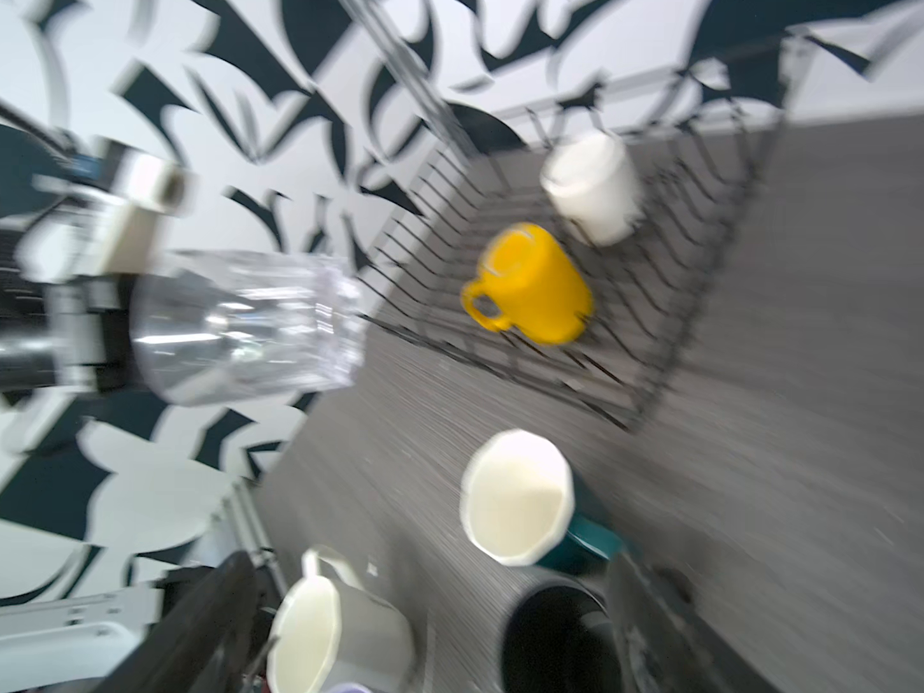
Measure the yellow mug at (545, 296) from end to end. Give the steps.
Real size ≈ 12.4 cm
Endpoints: (480, 258), (586, 320)
Size in the image = √((586 − 480)² + (320 − 258)²) = 123 px
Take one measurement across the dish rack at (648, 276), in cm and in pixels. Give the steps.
Real size ≈ 40.7 cm
Endpoints: (492, 373), (627, 78)
Size in the image = √((627 − 492)² + (373 − 78)²) = 324 px
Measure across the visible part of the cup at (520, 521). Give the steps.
Real size ≈ 8.0 cm
Endpoints: (483, 550), (577, 477)
Size in the image = √((577 − 483)² + (550 − 477)²) = 119 px
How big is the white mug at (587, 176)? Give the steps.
Real size ≈ 11.2 cm
Endpoints: (572, 141), (616, 242)
Size in the image = √((616 − 572)² + (242 − 141)²) = 110 px
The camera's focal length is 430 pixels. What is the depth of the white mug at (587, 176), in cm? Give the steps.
Depth = focal length × real size ÷ size in the image = 430 × 11.2 ÷ 110 = 43.8 cm
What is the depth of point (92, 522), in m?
0.632
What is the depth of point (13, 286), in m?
0.258
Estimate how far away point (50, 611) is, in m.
0.399
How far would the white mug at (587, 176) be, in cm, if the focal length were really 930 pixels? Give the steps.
Depth = focal length × real size ÷ size in the image = 930 × 11.2 ÷ 110 = 94.7 cm
